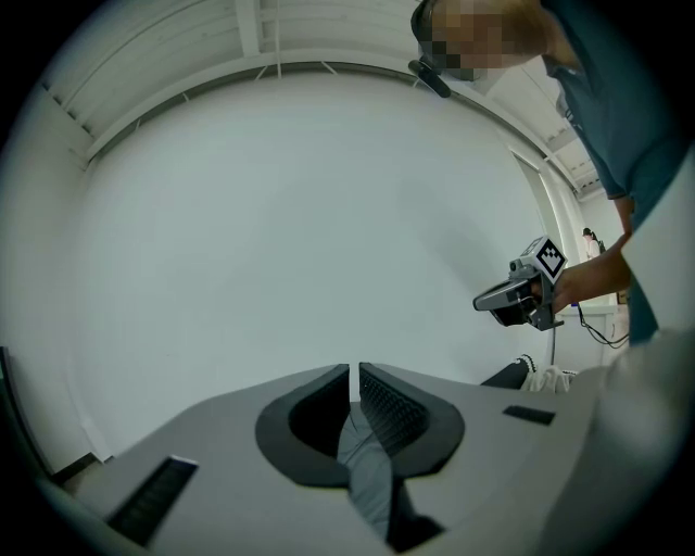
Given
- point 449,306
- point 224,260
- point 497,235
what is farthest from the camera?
point 497,235

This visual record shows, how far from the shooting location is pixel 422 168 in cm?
66.8

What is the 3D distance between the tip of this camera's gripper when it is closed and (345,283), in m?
0.441

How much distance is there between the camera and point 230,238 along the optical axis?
0.501m

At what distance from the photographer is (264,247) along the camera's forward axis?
1.700 feet

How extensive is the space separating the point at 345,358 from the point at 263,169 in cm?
78.9

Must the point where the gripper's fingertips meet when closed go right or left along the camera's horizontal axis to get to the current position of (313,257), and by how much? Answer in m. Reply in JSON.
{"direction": "left", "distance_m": 0.127}

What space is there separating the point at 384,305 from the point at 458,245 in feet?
1.446

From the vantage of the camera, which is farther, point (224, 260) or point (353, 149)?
point (353, 149)

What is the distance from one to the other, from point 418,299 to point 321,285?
1.173 ft

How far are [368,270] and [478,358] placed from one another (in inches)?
27.06

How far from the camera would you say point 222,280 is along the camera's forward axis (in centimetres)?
48.1

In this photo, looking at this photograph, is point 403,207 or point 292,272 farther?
point 403,207

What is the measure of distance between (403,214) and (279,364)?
715mm

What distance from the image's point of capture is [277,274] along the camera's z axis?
516 mm

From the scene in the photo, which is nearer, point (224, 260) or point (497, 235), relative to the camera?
point (224, 260)

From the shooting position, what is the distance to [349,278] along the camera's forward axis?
553 mm

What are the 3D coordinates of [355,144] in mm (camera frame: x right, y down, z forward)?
(31, -614, 627)

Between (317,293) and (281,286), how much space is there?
12.1 cm

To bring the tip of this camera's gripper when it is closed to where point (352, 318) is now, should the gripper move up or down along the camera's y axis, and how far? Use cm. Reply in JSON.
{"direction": "down", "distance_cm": 8.1}

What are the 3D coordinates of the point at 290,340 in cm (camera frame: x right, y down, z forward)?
(-19.0, 20.2, 49.9)

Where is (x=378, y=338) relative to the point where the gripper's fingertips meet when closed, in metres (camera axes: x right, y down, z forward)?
(0.095, 0.154, 0.436)

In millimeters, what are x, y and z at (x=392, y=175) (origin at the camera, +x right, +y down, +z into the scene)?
(190, -451, 632)

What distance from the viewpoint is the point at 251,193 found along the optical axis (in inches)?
20.88

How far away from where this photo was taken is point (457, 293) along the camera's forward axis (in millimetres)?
618

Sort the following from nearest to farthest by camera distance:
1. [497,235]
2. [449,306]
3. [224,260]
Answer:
[224,260], [449,306], [497,235]

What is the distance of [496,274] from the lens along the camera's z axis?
2.183 feet
